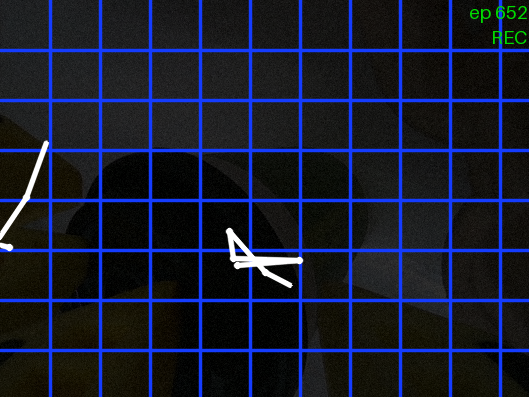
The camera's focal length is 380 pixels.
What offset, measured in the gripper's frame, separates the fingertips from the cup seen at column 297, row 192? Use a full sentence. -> To bring the fingertips to the cup seen at column 297, row 192, the gripper must move 0.6 inches to the right, 0.1 inches up and 1.8 inches forward.
